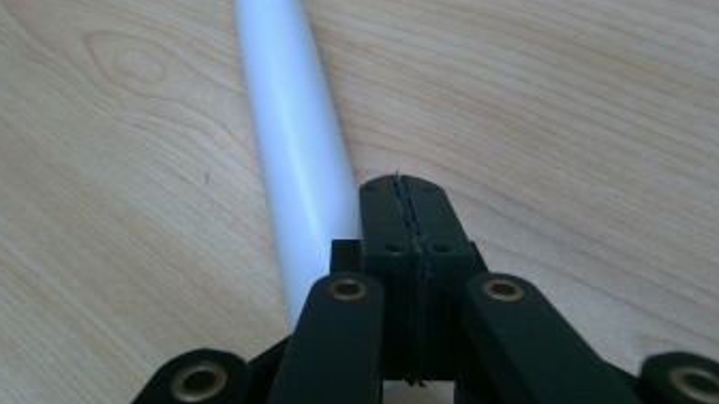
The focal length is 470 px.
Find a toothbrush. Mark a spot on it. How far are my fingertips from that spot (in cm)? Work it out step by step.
Where the fingertips would meet: pixel (395, 219), depth ≈ 11.2 cm
Toothbrush: pixel (307, 174), depth ≈ 13.1 cm
Ahead = object depth − fingertip depth = 13.1 − 11.2 = 1.9 cm
Right of the fingertips ≈ -2.3 cm
Down from the fingertips ≈ -1.1 cm
Distance = √(ahead² + right² + down²) = √(1.9² + (-2.3)² + (-1.1)²) = 3.2 cm
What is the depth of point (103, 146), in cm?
16.1
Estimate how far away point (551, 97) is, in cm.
14.5
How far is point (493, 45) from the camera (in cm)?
15.5
